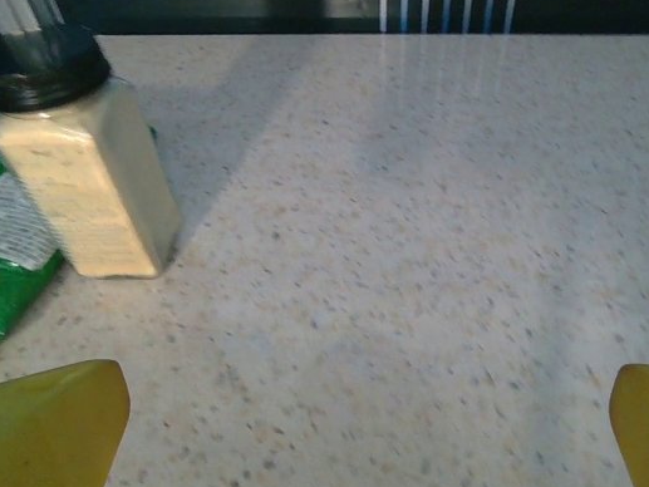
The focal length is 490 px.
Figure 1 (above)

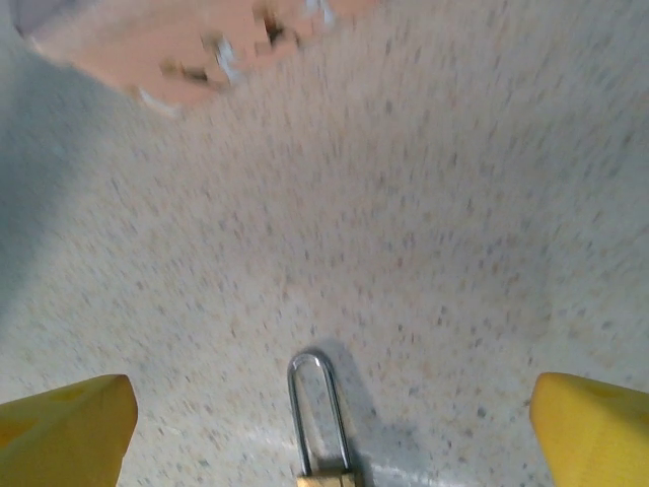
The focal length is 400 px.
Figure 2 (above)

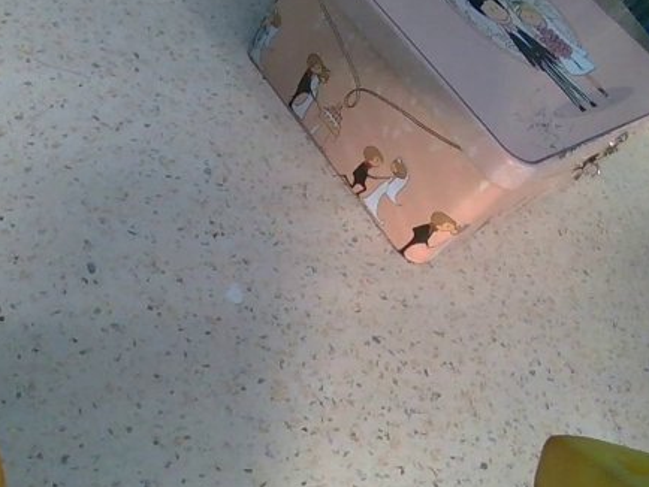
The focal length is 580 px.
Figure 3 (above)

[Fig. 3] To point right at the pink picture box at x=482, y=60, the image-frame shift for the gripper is up.
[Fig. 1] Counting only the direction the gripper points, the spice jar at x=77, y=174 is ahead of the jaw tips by 10.1 cm.
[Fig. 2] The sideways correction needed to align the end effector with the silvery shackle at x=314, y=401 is 0.7 cm to the left.
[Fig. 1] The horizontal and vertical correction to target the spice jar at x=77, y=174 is 11.0 cm to the left and 0.1 cm up.
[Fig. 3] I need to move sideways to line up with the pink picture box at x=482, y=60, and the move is 10.8 cm to the right.
